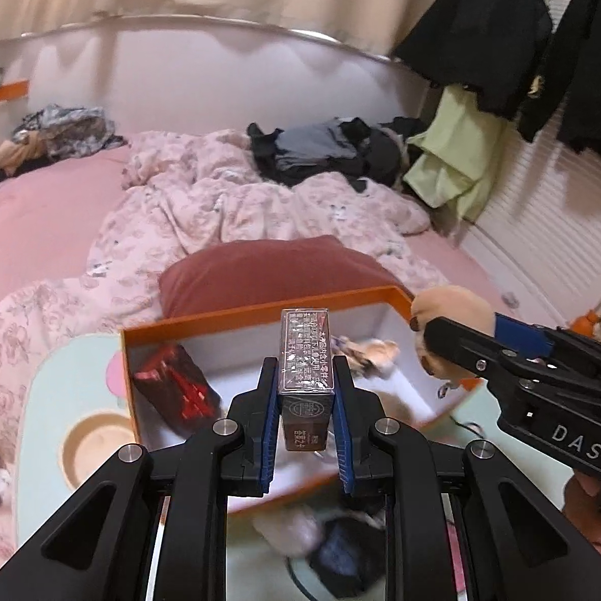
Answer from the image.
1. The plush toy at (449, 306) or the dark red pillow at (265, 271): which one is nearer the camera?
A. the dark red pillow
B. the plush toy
B.
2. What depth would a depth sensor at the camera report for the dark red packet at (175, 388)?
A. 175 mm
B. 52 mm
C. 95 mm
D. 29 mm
A.
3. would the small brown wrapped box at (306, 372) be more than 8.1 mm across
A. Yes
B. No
A.
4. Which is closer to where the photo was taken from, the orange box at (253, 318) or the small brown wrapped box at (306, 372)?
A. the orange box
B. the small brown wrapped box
B.
